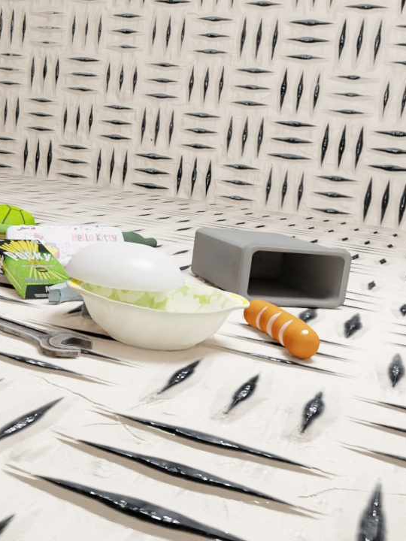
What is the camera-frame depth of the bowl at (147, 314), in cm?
82.8
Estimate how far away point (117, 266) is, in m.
0.835
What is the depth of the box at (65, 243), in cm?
114.1
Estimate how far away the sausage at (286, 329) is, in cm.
87.1
